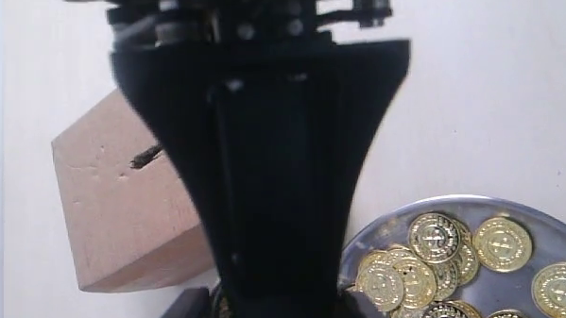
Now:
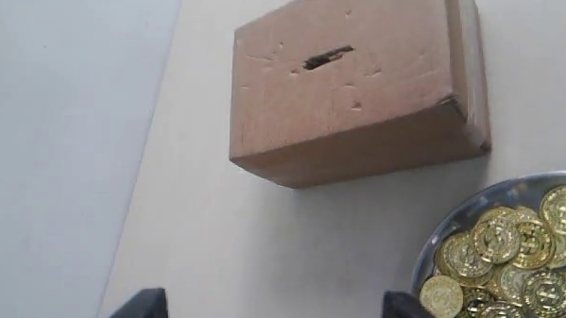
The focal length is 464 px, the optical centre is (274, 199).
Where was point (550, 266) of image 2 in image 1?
[439, 299]
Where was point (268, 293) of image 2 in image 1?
out of view
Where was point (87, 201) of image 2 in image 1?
out of view
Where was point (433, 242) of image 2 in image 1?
hidden
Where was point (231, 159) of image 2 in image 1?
[82, 288]
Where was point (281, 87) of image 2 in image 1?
[114, 194]
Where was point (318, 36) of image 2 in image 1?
[137, 132]
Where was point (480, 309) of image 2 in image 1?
out of view
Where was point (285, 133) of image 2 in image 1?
[132, 245]
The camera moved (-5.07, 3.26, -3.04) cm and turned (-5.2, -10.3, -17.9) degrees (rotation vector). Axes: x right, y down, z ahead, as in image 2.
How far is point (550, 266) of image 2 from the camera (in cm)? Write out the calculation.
Match in image 1: (439, 299)
Lens distortion: small
Corrected for the turn = (439, 299) rotated by (5.2, 10.3, 17.9) degrees = (498, 324)
Shift in y = 324 - 266 = 58 px
Pixels from centre = 324 - 199 = 125 px
Depth = (focal length * move down - pixels from centre * move ahead) / shift = (464 * 3.26 - 125 * (-3.04)) / 58 = (1512.64 - (-380)) / 58 = 1892.64 / 58 = 32.6 cm
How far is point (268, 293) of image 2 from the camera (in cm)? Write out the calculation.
Match in image 1: out of view, so can't triangulate
Depth ≈ 48.2 cm
